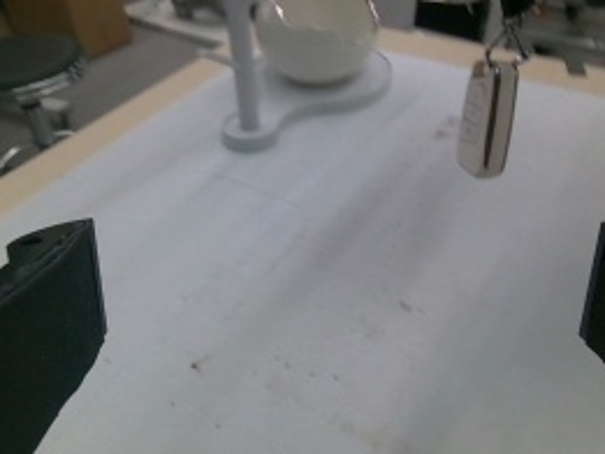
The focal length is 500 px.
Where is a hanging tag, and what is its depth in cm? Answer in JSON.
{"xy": [487, 116], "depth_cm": 26.7}
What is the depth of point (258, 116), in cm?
49.8
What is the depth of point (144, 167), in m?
0.477
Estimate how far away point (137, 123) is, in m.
0.570
